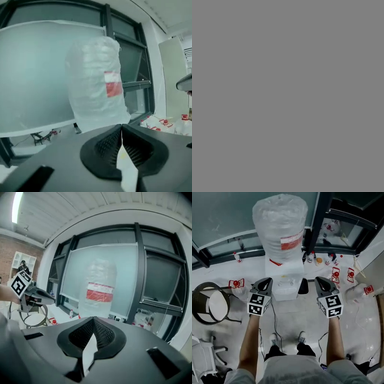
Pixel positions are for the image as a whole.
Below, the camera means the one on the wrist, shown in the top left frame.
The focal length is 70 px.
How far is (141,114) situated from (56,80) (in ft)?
4.986

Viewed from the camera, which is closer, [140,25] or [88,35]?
[88,35]

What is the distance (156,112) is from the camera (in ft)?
3.771

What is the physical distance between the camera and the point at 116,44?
27.0 centimetres

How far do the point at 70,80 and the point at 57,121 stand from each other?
63.9 cm

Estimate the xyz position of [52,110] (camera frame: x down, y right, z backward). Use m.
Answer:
(0.150, -0.449, -0.741)

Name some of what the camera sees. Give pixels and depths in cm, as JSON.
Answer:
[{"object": "bottle", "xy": [97, 88], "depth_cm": 27.1}]

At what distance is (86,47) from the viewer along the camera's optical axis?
0.265 metres

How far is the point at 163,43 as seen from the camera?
72.5 centimetres

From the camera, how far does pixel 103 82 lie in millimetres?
268

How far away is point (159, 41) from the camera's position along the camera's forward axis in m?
0.858

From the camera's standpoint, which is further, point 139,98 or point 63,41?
point 139,98

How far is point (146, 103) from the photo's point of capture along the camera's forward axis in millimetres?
1330

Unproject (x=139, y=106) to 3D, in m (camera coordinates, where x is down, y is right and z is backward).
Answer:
(0.259, 0.929, -1.405)

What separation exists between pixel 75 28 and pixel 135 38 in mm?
1314

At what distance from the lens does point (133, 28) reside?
3.713 feet

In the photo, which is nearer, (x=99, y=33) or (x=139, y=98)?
(x=99, y=33)

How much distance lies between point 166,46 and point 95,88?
1490mm
